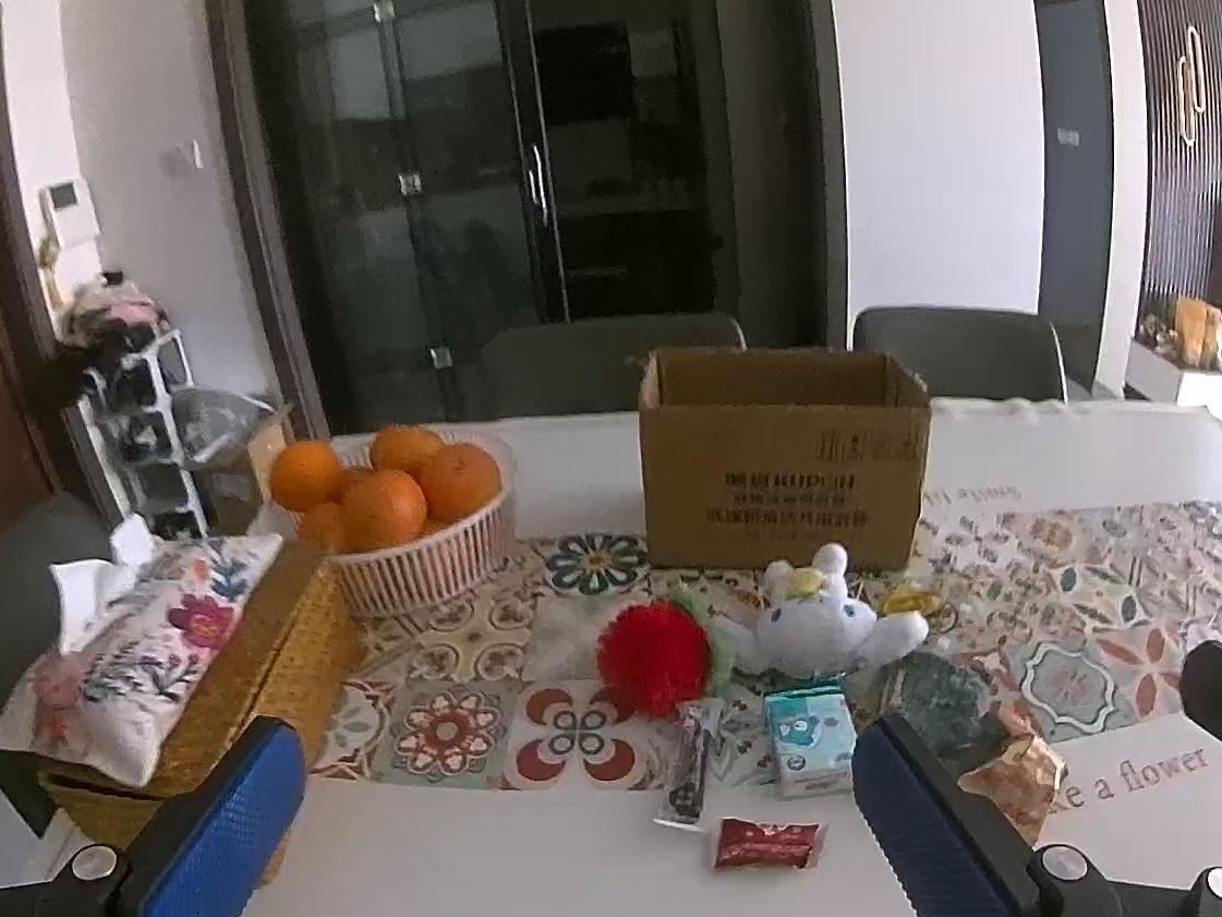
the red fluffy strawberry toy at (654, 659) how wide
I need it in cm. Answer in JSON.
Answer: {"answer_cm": 7.7}
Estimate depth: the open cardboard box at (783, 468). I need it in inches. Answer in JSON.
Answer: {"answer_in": 19.9}
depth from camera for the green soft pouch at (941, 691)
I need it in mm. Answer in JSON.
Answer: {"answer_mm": 384}
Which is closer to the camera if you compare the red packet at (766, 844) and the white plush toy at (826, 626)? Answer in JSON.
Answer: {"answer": "red packet"}
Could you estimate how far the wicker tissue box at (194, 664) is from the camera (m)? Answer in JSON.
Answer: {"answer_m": 0.354}
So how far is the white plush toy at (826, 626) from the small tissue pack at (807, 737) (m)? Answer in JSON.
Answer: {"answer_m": 0.079}
